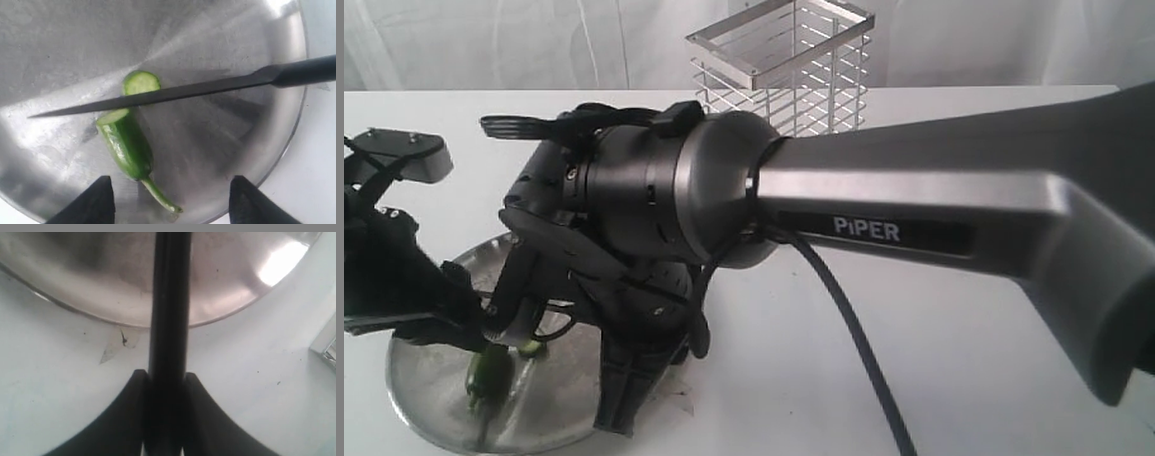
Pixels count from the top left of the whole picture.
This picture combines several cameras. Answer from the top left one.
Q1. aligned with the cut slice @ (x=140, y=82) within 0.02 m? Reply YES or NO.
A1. NO

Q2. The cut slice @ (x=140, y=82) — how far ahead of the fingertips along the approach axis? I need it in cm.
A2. 9.4 cm

